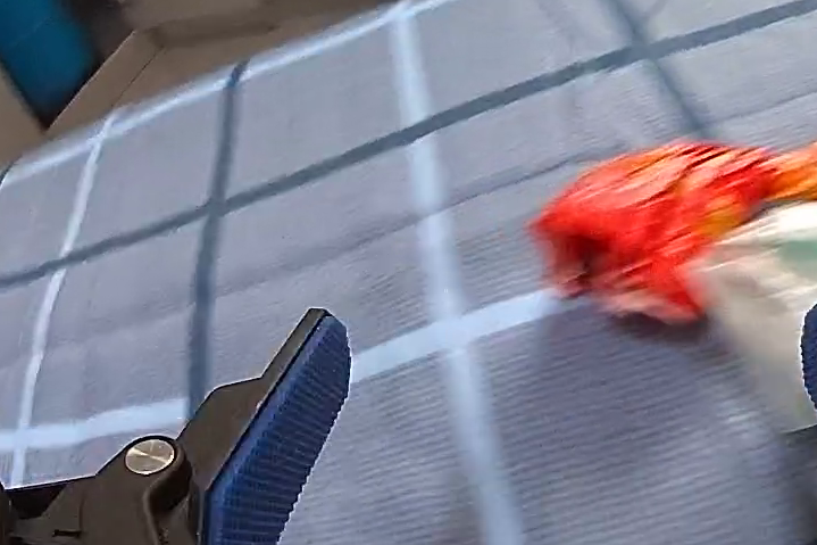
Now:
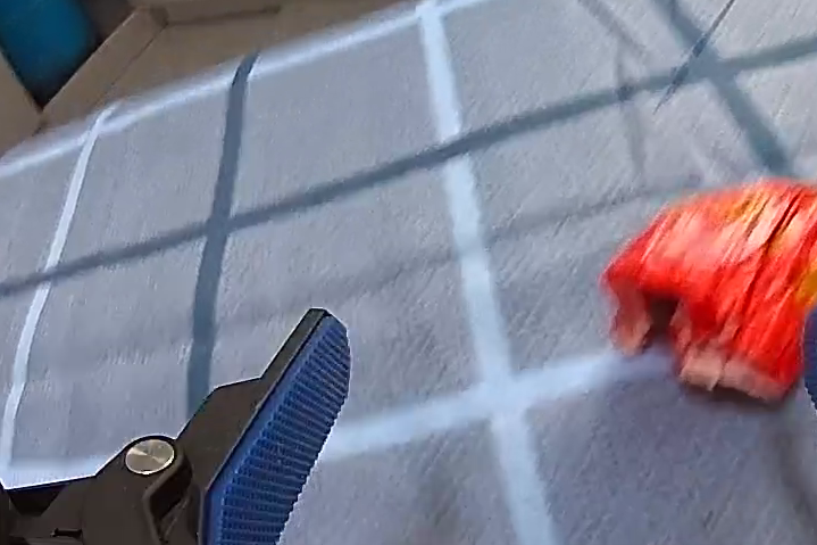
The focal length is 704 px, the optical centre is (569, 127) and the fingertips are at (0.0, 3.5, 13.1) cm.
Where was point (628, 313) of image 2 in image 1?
[564, 257]
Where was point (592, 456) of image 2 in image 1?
[530, 380]
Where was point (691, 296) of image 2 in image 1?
[608, 239]
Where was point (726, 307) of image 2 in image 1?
[634, 247]
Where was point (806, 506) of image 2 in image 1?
[718, 420]
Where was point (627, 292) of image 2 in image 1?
[560, 240]
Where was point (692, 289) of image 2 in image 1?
[608, 233]
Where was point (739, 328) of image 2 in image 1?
[648, 264]
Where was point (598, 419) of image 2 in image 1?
[535, 348]
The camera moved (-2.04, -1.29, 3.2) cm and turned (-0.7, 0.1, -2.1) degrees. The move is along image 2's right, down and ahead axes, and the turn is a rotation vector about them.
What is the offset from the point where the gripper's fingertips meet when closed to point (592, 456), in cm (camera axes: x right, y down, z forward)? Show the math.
In image 1: (530, 380)
Lens distortion: too large to triangulate
Depth by eye ≈ 16.6 cm
Right of the camera ≈ 0.6 cm
Down from the camera ≈ 8.4 cm
Offset = (right, down, depth) - fingertips = (0.6, 8.4, 16.6) - (0.0, 3.5, 13.1) = (0.6, 4.9, 3.5) cm
Between the fingers? no
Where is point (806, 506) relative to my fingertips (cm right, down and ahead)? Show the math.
In image 1: (718, 420)
Lens distortion: too large to triangulate
Depth by eye ≈ 14.5 cm
Right of the camera ≈ 5.7 cm
Down from the camera ≈ 9.1 cm
Offset = (right, down, depth) - fingertips = (5.7, 9.1, 14.5) - (0.0, 3.5, 13.1) = (5.7, 5.6, 1.4) cm
Between the fingers? no
